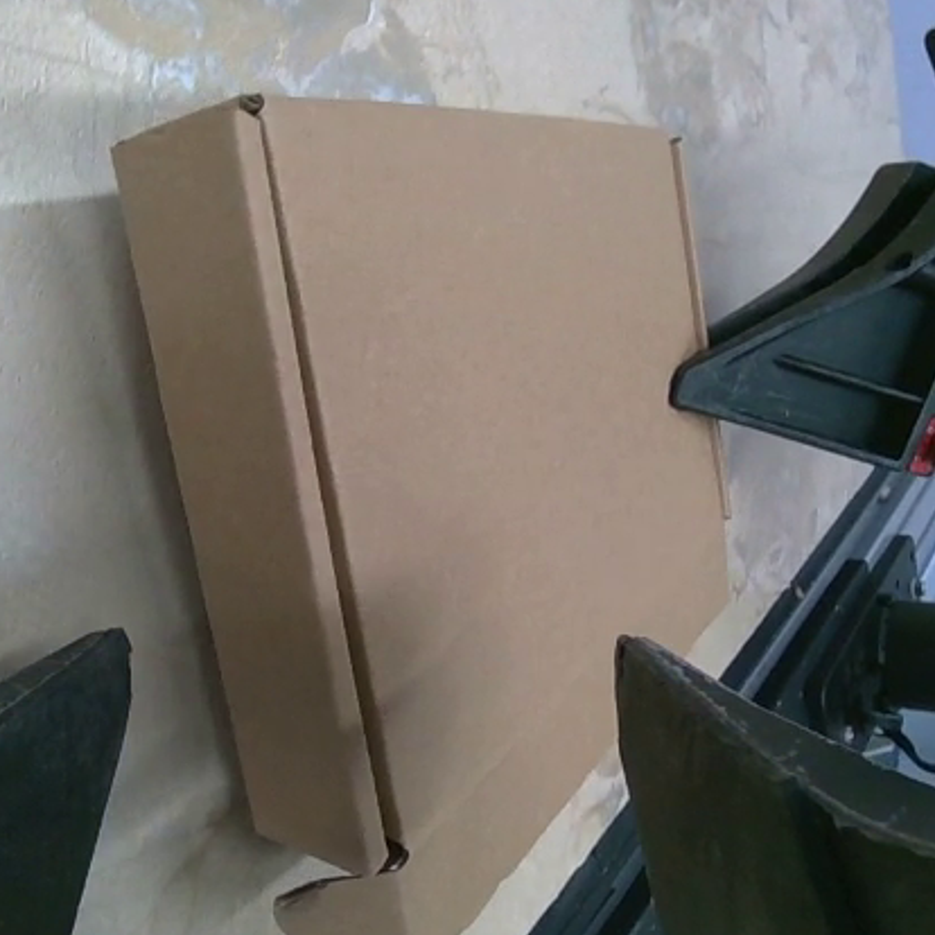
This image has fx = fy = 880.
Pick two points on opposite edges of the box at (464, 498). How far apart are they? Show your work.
Actual span ≈ 15.7 cm
Edges: (384, 105), (535, 838)
Apparent span = √((535 - 384)² + (838 - 105)²) = 748 px
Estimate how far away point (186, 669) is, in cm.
17.9
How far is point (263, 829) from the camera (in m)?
0.170
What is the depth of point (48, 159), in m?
0.158
